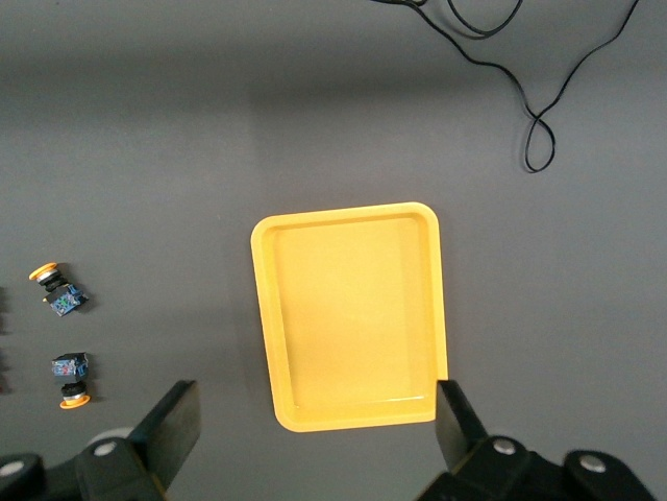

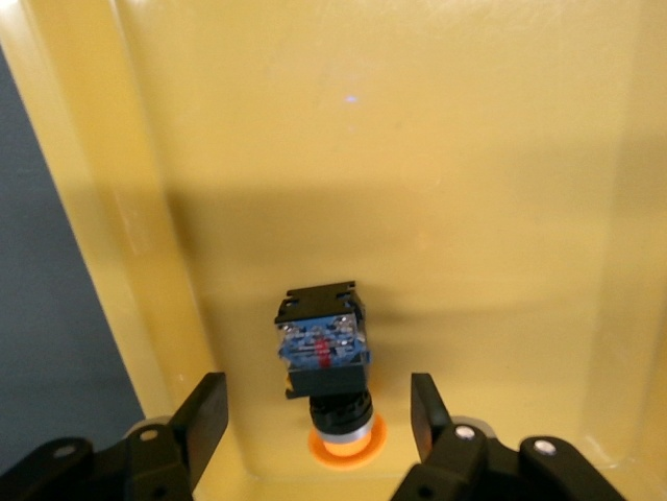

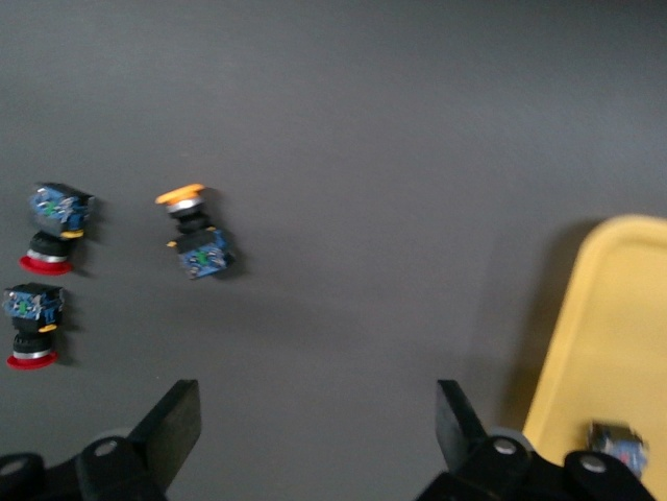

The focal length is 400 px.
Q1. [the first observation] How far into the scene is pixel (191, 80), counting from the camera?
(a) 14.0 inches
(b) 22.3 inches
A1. b

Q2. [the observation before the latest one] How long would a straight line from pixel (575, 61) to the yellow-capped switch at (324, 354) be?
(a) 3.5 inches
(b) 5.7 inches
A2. b

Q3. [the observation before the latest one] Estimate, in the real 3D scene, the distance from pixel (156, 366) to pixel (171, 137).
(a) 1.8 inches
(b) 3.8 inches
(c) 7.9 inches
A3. b

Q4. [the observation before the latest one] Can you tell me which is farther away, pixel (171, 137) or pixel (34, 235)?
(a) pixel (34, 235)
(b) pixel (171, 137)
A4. a

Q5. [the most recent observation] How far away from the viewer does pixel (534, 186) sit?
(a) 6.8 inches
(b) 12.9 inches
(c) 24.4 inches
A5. b

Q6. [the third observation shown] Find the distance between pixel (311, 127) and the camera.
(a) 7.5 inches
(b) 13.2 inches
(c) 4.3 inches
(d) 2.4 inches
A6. b

